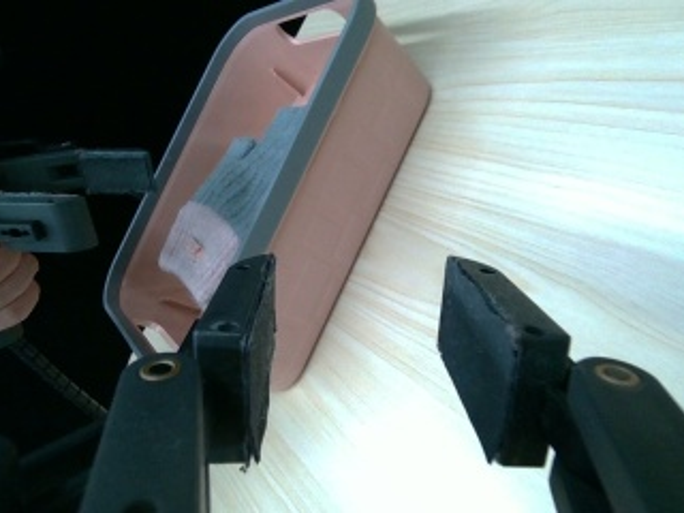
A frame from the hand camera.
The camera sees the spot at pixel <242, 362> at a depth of 71 mm.
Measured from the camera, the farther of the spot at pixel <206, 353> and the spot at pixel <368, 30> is the spot at pixel <368, 30>.
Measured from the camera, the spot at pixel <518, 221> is 246 mm away.
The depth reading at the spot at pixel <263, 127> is 437 mm.
